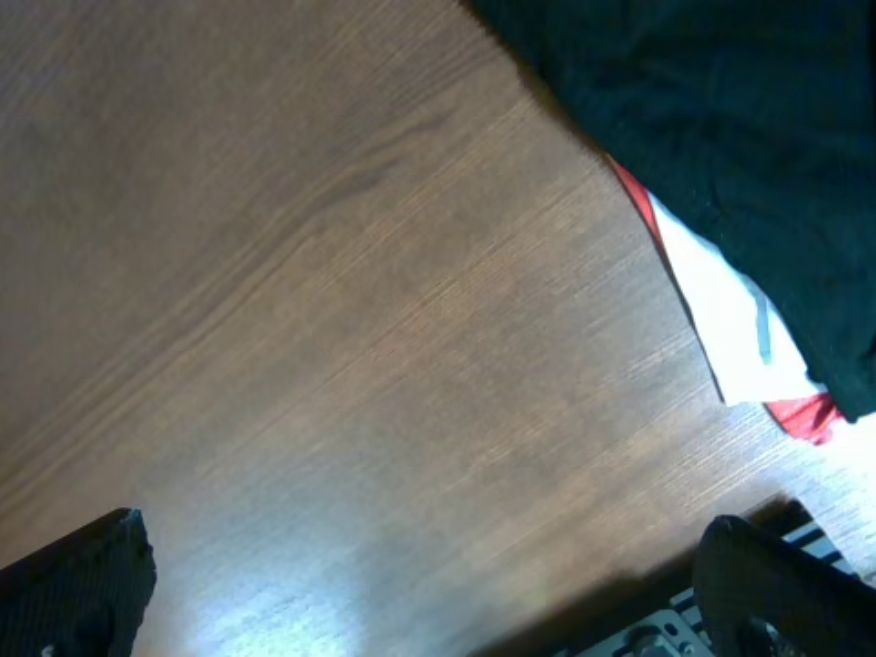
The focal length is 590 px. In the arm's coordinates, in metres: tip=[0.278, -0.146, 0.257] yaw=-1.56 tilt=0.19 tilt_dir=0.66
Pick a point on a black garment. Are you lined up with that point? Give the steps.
Black garment: pixel (803, 117)
Going straight down, the gripper lands at: (478, 261)
Offset right in the image ≈ 0.159 m
Offset up in the image ≈ 0.079 m
Image right, in the arm's axes = (cos(yaw), sin(yaw)) = (cos(-1.56), sin(-1.56)) = (0.011, -1.000)
Image up, in the arm's axes = (-sin(yaw), cos(yaw)) = (1.000, 0.011)
Move = offset right × image right + offset up × image up = 0.159 × (0.011, -1.000) + 0.079 × (1.000, 0.011) = (0.081, -0.158) m
New position = tip + move = (0.278, -0.146) + (0.081, -0.158) = (0.359, -0.304) m
Distance to move = √(0.081² + (-0.158)²) = 0.178 m
Lined up (within 0.02 m)? 0.178 ≥ 0.02, so no
